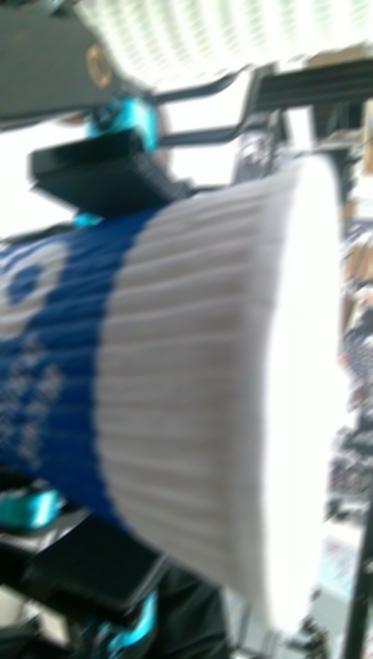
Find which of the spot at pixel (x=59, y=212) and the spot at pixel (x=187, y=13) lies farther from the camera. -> The spot at pixel (x=59, y=212).
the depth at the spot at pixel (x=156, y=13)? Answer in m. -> 0.171 m.
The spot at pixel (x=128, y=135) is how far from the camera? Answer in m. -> 0.067 m.
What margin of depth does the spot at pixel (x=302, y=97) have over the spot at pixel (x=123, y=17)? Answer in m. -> 0.963 m.
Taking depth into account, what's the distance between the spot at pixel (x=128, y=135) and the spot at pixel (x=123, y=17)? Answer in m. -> 0.170 m.
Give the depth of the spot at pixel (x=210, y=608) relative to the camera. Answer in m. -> 0.325 m.
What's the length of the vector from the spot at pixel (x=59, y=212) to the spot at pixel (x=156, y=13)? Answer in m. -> 0.145 m.
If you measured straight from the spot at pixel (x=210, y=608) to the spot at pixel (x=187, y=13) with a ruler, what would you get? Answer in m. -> 0.458 m.
